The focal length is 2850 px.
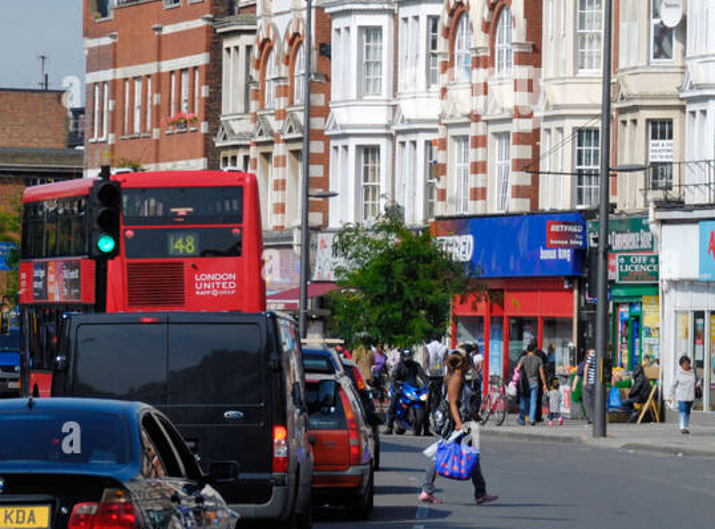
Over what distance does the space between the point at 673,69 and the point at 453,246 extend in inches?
487

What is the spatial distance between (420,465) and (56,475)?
27442 millimetres

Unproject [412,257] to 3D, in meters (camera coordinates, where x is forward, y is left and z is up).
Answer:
(71.48, -1.38, 0.18)

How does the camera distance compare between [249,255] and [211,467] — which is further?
[249,255]

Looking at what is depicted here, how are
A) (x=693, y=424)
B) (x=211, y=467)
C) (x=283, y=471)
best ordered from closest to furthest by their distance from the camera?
(x=211, y=467) < (x=283, y=471) < (x=693, y=424)

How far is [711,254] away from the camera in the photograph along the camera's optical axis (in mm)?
65203

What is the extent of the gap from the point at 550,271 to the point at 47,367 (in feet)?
107

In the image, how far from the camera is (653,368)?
211 feet

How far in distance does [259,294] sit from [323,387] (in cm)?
1262

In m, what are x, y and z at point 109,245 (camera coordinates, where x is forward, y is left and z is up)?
(29.23, 2.53, 0.20)

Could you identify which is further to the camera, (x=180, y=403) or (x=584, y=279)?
(x=584, y=279)

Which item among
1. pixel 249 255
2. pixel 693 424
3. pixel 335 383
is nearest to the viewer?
pixel 335 383

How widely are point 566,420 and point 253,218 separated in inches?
1018

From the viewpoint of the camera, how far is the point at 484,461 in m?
43.5

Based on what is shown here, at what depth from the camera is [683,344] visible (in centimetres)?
6818

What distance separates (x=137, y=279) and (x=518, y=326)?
117 feet

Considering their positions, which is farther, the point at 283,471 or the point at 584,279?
the point at 584,279

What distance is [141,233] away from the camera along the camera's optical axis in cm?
4183

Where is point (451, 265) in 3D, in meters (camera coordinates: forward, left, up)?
(73.08, -2.40, -0.02)

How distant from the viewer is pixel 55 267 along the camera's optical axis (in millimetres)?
45388

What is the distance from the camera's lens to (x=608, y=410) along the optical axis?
2490 inches

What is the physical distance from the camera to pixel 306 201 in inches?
2858

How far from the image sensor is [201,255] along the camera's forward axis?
41.5 m
